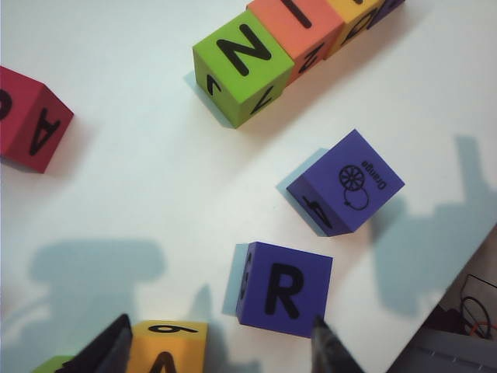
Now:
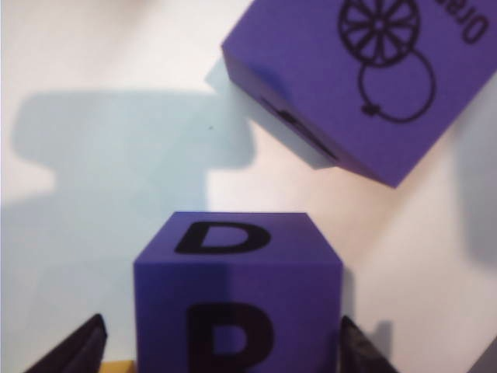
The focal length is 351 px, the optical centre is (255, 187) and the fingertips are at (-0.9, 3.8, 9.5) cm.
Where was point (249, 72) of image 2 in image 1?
[303, 185]
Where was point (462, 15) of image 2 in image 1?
[378, 180]
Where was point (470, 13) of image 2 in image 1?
[380, 180]
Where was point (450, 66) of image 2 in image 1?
[373, 195]
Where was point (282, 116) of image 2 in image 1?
[309, 206]
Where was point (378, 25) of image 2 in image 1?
[351, 178]
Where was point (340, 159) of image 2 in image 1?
[332, 227]
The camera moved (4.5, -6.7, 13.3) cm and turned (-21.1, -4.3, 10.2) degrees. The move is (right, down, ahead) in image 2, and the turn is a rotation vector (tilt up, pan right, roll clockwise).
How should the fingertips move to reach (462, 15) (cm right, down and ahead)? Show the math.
Match in image 1: (378, 180)
Lens distortion: small
With the camera's turn undone = (378, 180) rotated by (21.1, 4.3, -10.2) degrees = (406, 13)
Shift in x = 406 - 462 = -56 px
Pixels from centre = 406 - 255 = 151 px
Depth = (focal length * move right - pixels from centre * move ahead) / shift = (351 * 4.5 - 151 * 13.3) / (-56) = (1579.5 - 2008.3) / (-56) = -428.8 / (-56) = 7.7 cm
Right of the camera = (x - centre x) * depth / focal length = (462 - 255) * 7.7 / 351 = 4.5 cm
Down from the camera = (y - centre y) * depth / focal length = (15 - 187) * 7.7 / 351 = -3.8 cm
From the fingertips = (right, down, depth) - fingertips = (4.5, -3.8, 7.7) - (-0.9, 3.8, 9.5) = (5.4, -7.6, -1.8) cm
Would the fingertips close on that exact spot? no
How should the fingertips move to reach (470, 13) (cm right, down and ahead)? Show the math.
Match in image 1: (380, 180)
Lens distortion: small
With the camera's turn undone = (380, 180) rotated by (21.1, 4.3, -10.2) degrees = (408, 13)
Shift in x = 408 - 470 = -62 px
Pixels from centre = 408 - 255 = 153 px
Depth = (focal length * move right - pixels from centre * move ahead) / shift = (351 * 4.5 - 153 * 13.3) / (-62) = (1579.5 - 2034.9) / (-62) = -455.4 / (-62) = 7.3 cm
Right of the camera = (x - centre x) * depth / focal length = (470 - 255) * 7.3 / 351 = 4.5 cm
Down from the camera = (y - centre y) * depth / focal length = (13 - 187) * 7.3 / 351 = -3.6 cm
From the fingertips = (right, down, depth) - fingertips = (4.5, -3.6, 7.3) - (-0.9, 3.8, 9.5) = (5.4, -7.4, -2.2) cm
Would the fingertips close on that exact spot? no
